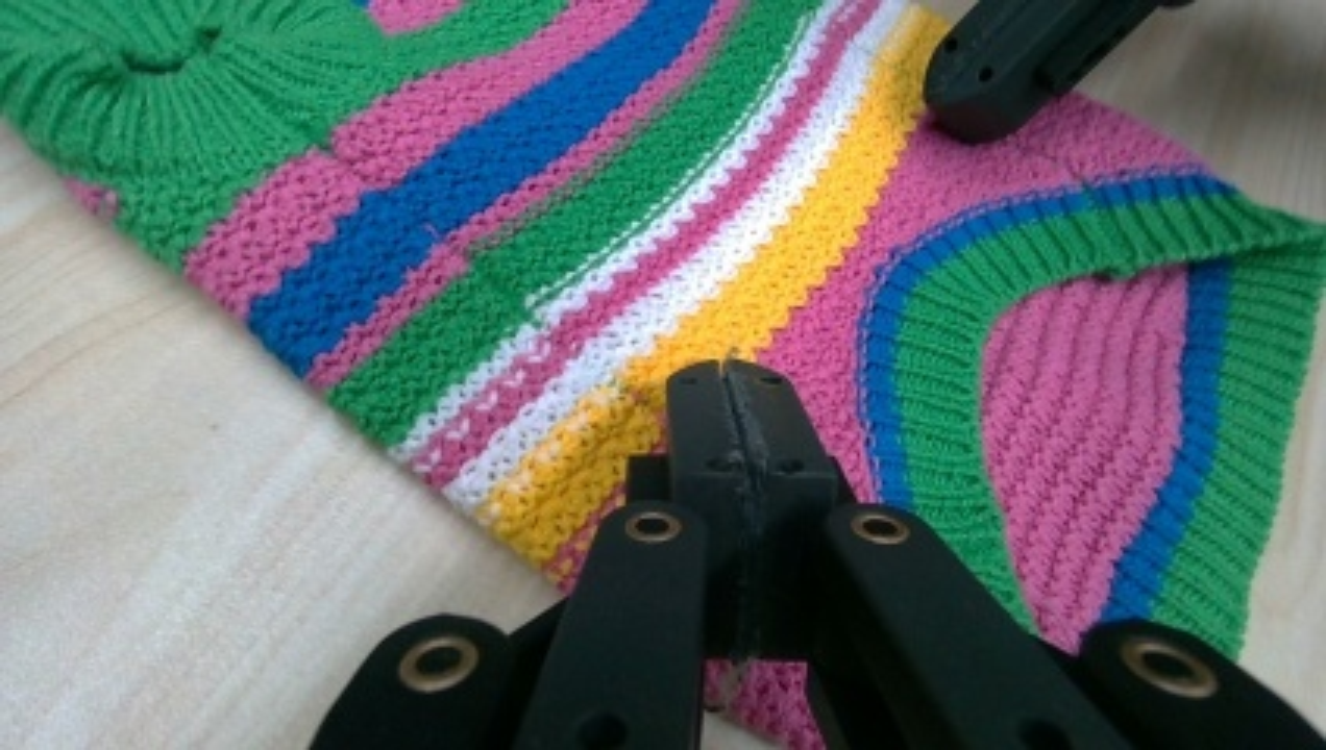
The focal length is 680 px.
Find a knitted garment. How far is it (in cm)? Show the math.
Position in the image: (517, 201)
Edges: (102, 215), (1304, 364)
Size in pixels = sqrt((1304 - 102)^2 + (364 - 215)^2) = 1211 px
Actual size ≈ 23.4 cm
Distance = focal length * actual size / size in pixels = 680 * 23.4 / 1211 = 13.1 cm
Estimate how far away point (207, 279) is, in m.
0.114
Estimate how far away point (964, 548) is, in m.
0.097
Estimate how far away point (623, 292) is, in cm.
12.5
